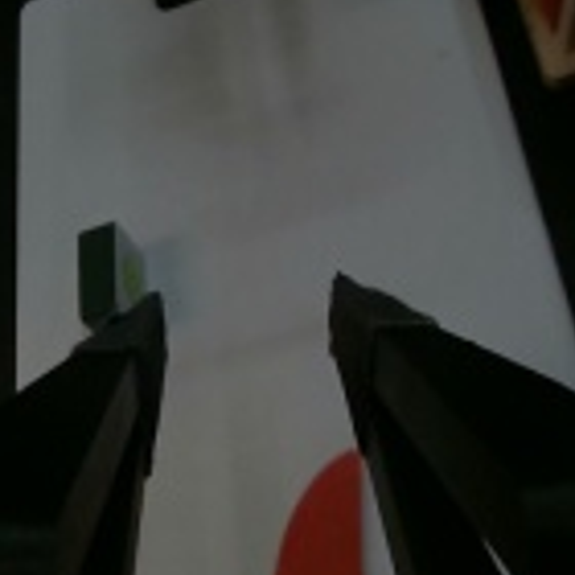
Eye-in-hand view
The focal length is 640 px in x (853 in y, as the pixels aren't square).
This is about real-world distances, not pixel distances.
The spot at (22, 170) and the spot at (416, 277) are 24 cm apart.
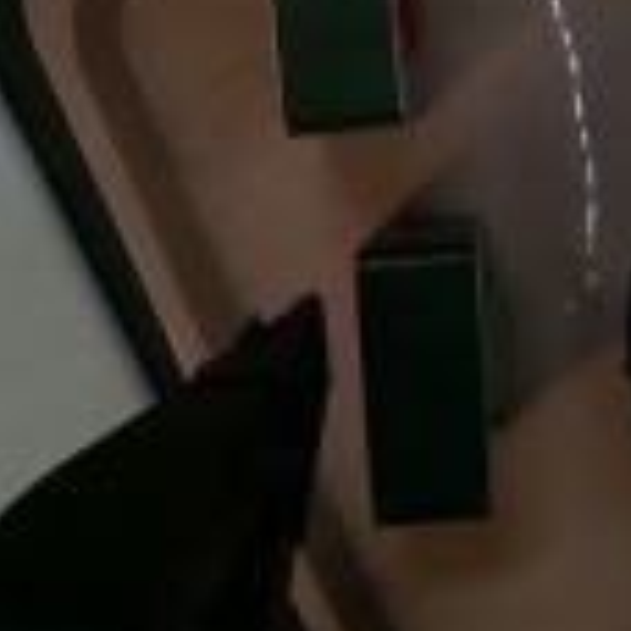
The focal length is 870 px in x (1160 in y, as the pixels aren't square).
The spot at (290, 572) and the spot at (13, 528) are 5 cm apart.
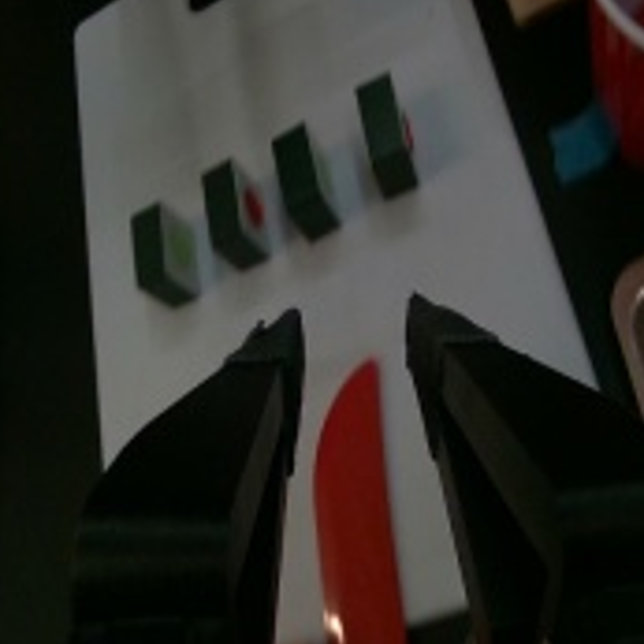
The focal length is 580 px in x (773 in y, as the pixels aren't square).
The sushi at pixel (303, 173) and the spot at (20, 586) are 25 cm apart.
